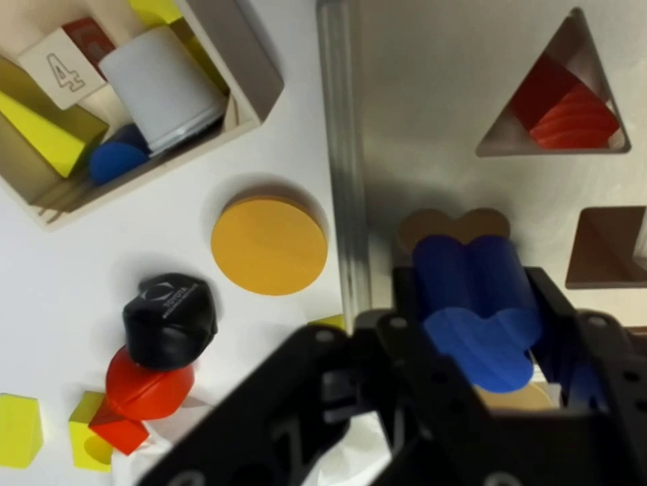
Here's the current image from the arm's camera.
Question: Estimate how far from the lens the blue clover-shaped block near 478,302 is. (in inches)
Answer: ~5.6 inches.

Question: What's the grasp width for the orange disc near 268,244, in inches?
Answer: ~2.7 inches.

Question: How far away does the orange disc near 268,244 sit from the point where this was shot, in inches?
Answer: ~11.9 inches.

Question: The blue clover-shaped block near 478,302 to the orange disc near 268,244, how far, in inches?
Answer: ~7.4 inches.

